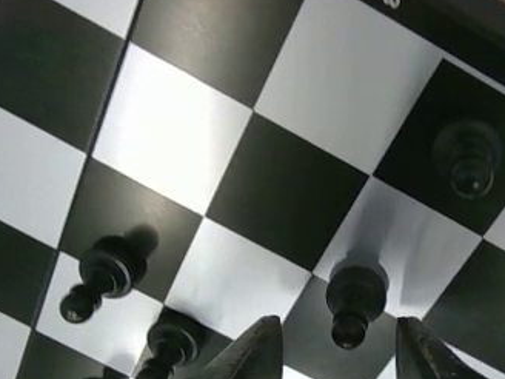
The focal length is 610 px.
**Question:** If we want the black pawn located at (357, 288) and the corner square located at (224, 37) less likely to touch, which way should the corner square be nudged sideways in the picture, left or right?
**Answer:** left

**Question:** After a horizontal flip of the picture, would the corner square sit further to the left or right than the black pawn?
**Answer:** right

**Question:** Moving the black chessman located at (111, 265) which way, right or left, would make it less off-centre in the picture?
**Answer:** right

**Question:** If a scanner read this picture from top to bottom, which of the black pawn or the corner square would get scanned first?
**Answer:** the corner square

